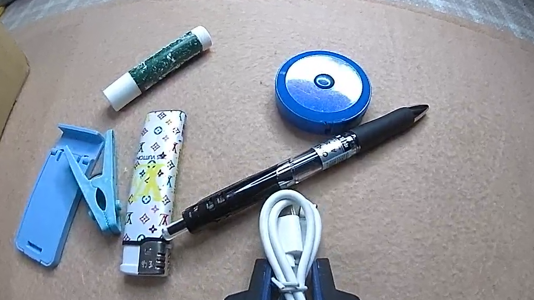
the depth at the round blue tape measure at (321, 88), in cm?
15.1 cm.

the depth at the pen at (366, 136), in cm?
14.5 cm.

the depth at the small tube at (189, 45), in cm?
16.2 cm.

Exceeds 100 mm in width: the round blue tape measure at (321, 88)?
No.

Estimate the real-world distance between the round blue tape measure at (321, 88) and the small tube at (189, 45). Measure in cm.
8.2 cm.

